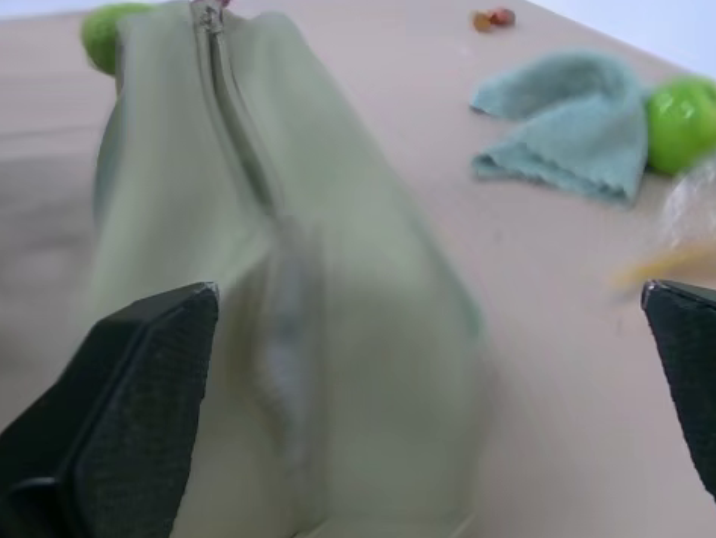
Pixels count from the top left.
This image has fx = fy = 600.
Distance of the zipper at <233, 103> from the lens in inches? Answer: 6.8 inches
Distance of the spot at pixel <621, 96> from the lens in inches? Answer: 17.4 inches
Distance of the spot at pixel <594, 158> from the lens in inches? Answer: 17.2 inches
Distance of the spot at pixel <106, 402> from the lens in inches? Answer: 2.6 inches
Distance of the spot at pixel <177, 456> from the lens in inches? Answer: 3.3 inches
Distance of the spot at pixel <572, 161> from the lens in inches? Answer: 17.4 inches
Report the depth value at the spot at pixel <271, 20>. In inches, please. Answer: 8.3 inches
